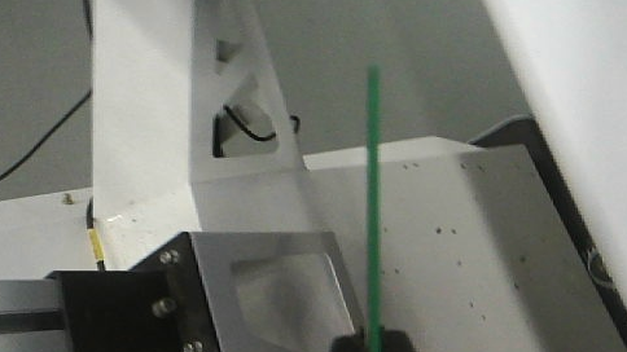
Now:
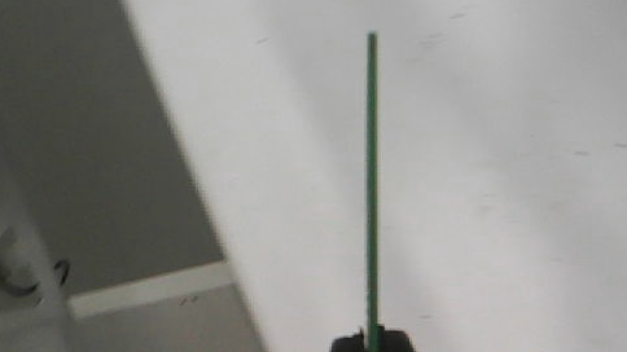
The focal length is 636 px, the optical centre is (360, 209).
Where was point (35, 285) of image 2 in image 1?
[272, 134]
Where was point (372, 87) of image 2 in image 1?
out of view
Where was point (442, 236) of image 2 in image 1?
out of view
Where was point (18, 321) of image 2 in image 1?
[259, 166]
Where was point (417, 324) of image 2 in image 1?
out of view
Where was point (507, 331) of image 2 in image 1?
out of view
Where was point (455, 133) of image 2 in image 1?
out of view
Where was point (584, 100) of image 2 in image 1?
out of view
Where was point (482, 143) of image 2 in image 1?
out of view
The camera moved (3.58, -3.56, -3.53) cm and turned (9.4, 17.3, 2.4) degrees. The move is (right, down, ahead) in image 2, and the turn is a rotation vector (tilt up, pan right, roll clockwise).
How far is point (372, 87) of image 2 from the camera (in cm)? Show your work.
In image 1: out of view, so can't triangulate
Depth by eye ≈ 27.9 cm
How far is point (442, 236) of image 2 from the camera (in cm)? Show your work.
In image 1: out of view, so can't triangulate
Depth by eye ≈ 25.8 cm
